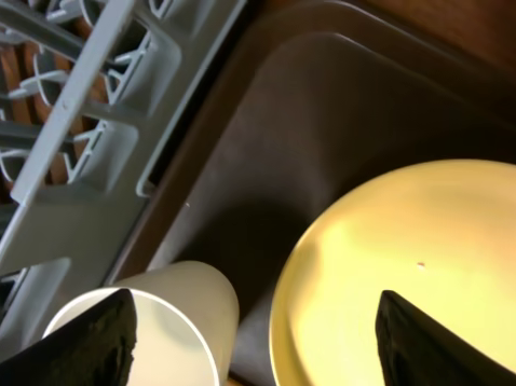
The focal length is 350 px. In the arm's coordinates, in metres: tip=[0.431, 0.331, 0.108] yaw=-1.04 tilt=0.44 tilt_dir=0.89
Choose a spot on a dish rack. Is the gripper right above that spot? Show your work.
Dish rack: pixel (44, 235)
Spot straight below the gripper: (284, 249)
Error right in the image: about -0.089 m
Error up in the image: about 0.016 m
Image right, in the arm's axes = (cos(yaw), sin(yaw)) = (cos(-1.04), sin(-1.04)) = (0.506, -0.862)
Image up, in the arm's axes = (-sin(yaw), cos(yaw)) = (0.862, 0.506)
Move = error right * image right + error up * image up = -0.089 * (0.506, -0.862) + 0.016 * (0.862, 0.506) = (-0.031, 0.085) m
New position = tip + move = (0.431, 0.331) + (-0.031, 0.085) = (0.400, 0.416) m
Distance to move = sqrt((-0.031)^2 + 0.085^2) = 0.090 m
Lined up (within 0.02 m)? 0.090 >= 0.02, so no
